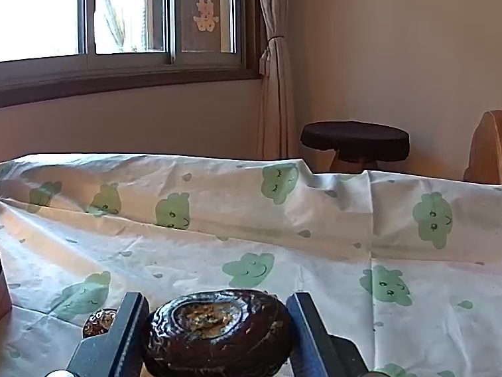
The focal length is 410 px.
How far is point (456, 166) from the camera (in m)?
2.108
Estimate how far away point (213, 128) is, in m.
2.137
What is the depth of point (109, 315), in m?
0.263
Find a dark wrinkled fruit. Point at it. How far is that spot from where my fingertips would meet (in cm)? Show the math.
Where the fingertips would meet: pixel (217, 309), depth ~ 12.9 cm
Dark wrinkled fruit: pixel (214, 346), depth ~ 9.4 cm
Forward = object depth - fingertip depth = 9.4 - 12.9 = -3.5 cm
Right of the fingertips ~ -0.1 cm
Down from the fingertips ~ 0.0 cm
Straight-line distance = sqrt(forward**2 + right**2 + down**2) = sqrt((-3.5)**2 + (-0.1)**2 + 0.0**2) = 3.5 cm
